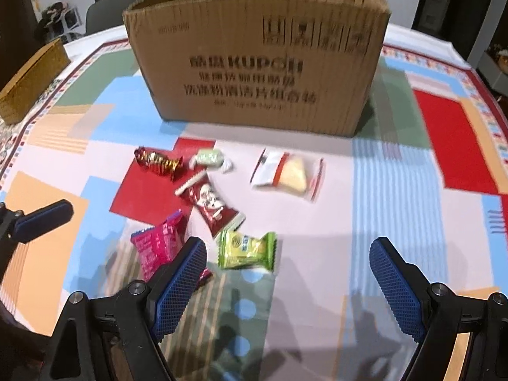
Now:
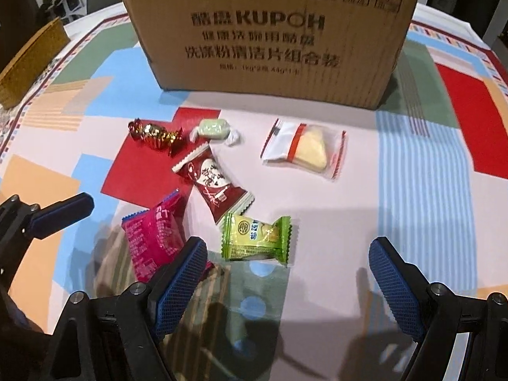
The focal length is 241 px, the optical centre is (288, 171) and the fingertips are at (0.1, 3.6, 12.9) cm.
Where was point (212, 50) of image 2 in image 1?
[208, 89]
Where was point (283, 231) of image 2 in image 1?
[269, 244]
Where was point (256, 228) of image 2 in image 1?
[246, 242]
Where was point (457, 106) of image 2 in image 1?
[431, 128]
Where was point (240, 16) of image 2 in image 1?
[232, 60]
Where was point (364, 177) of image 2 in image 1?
[339, 198]
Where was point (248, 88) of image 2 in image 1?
[239, 120]
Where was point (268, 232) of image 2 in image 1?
[257, 245]
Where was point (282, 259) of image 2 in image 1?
[269, 267]
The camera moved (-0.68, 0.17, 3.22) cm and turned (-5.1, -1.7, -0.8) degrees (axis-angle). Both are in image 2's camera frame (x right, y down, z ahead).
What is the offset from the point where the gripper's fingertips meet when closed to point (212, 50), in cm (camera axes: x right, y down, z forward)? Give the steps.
Match in image 1: (208, 89)
Lens distortion: too large to triangulate
Depth ≈ 17.7 cm
Right of the camera ≈ -6.4 cm
Down from the camera ≈ -10.2 cm
From the fingertips = (right, down, depth) - fingertips = (-6.4, -10.2, 17.7) - (0.1, 3.6, 12.9) = (-6.5, -13.8, 4.8) cm
Would the fingertips close on that exact spot? no
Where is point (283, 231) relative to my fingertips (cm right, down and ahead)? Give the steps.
Match in image 1: (269, 244)
Lens distortion: too large to triangulate
Depth ≈ 14.9 cm
Right of the camera = (x - centre x) × depth / focal length = (283 - 288) × 14.9 / 241 = -0.3 cm
Down from the camera = (y - centre y) × depth / focal length = (231 - 171) × 14.9 / 241 = 3.7 cm
From the fingertips = (right, down, depth) - fingertips = (-0.3, 3.7, 14.9) - (0.1, 3.6, 12.9) = (-0.4, 0.1, 2.0) cm
Would the fingertips close on that exact spot? no
